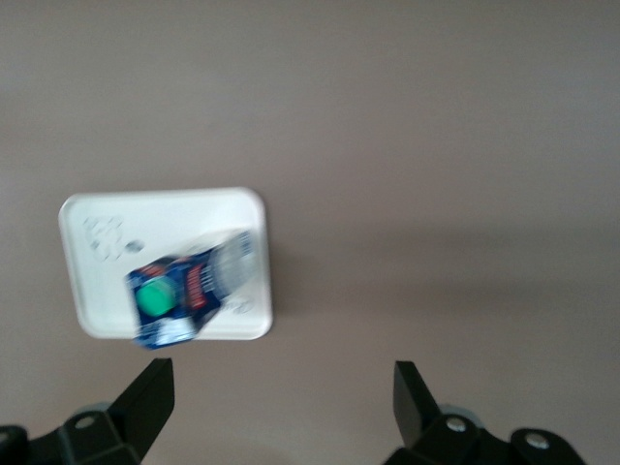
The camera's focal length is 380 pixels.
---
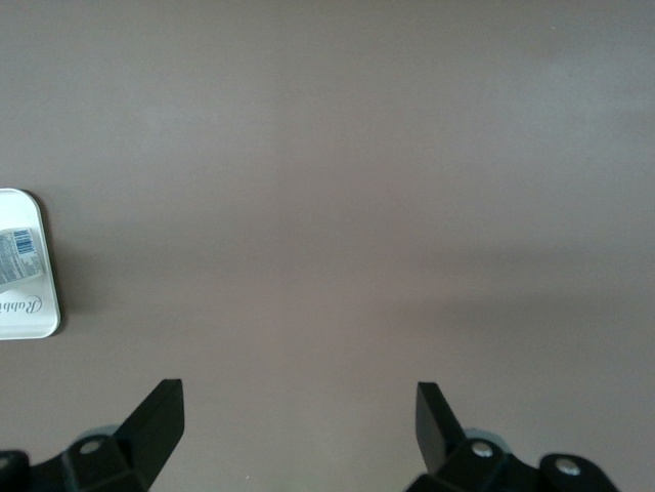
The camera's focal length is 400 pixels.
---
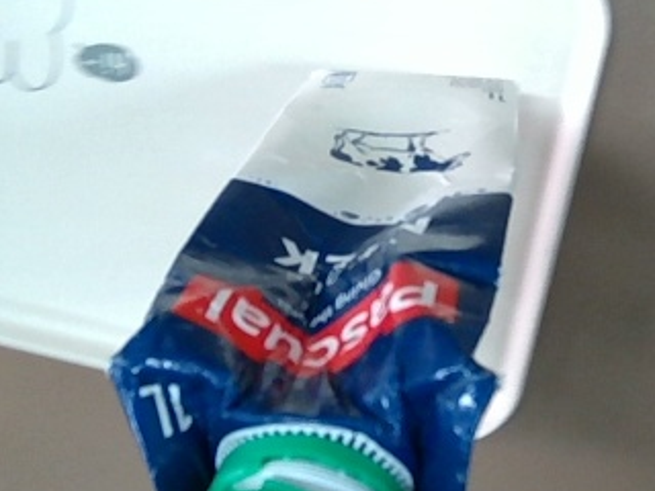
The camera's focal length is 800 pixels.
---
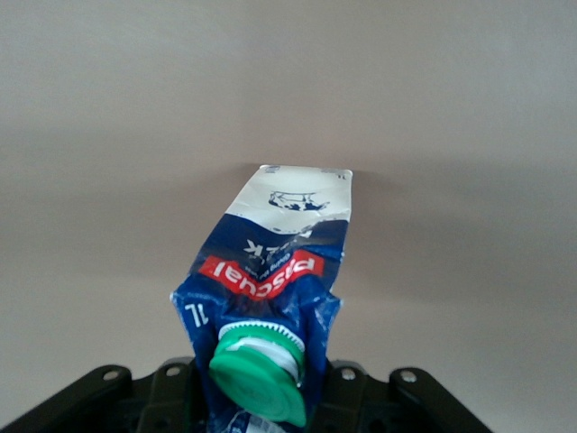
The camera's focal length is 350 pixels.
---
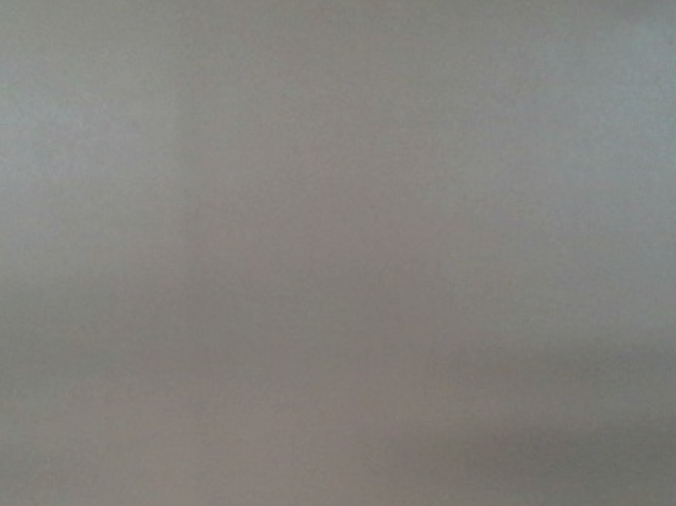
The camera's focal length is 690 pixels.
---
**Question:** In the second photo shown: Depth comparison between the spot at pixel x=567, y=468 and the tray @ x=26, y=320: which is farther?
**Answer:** the tray @ x=26, y=320

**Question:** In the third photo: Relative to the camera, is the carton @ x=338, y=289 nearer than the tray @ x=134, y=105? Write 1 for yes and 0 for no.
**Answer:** 1

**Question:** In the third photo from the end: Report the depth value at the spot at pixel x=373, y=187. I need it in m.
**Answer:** approx. 0.158 m

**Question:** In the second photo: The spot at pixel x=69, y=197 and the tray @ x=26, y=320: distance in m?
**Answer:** approx. 0.196 m

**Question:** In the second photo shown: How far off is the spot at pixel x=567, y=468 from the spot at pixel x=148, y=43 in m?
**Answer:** approx. 0.599 m

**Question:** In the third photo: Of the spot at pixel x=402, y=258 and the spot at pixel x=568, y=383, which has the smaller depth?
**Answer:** the spot at pixel x=402, y=258

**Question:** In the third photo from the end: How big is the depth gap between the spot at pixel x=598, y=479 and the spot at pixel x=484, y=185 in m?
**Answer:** approx. 0.202 m

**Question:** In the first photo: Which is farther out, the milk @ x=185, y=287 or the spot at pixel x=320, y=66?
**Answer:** the spot at pixel x=320, y=66

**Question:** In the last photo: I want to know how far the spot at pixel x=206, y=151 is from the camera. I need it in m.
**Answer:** approx. 0.550 m

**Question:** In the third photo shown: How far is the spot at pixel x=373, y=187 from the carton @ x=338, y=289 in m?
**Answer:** approx. 0.039 m

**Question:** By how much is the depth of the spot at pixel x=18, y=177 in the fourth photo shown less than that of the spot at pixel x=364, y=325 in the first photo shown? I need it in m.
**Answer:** 0.196 m

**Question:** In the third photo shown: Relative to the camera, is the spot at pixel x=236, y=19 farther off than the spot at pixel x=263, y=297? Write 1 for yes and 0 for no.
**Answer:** 1

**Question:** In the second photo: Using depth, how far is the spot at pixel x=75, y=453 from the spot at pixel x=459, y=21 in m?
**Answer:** approx. 0.570 m

